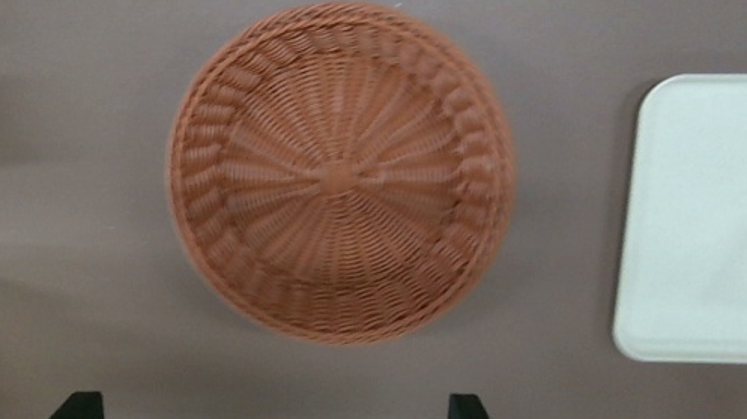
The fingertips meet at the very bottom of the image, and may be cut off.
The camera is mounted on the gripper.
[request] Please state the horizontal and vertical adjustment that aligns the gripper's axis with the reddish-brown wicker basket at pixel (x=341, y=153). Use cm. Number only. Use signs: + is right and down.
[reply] (3, -5)
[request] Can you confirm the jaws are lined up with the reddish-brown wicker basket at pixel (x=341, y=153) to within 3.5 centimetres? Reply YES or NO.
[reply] NO
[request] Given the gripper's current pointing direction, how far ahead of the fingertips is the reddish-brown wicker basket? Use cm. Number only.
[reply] 38
